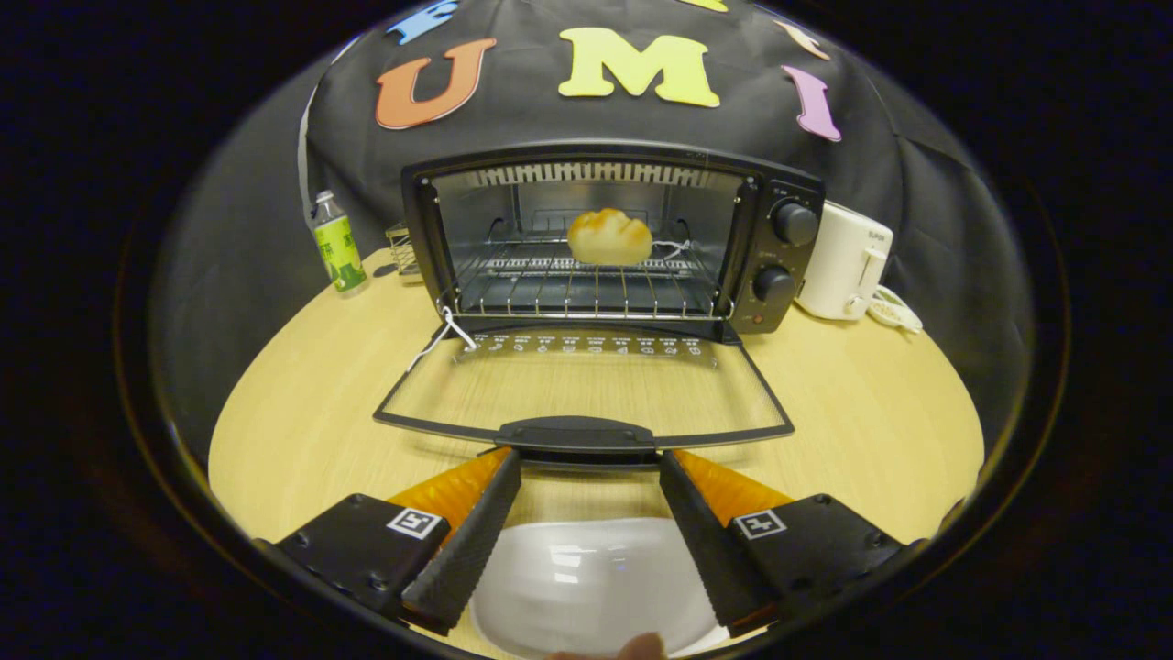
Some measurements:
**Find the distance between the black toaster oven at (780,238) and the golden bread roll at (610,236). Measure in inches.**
5.4 inches

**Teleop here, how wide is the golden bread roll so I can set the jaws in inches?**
2.7 inches

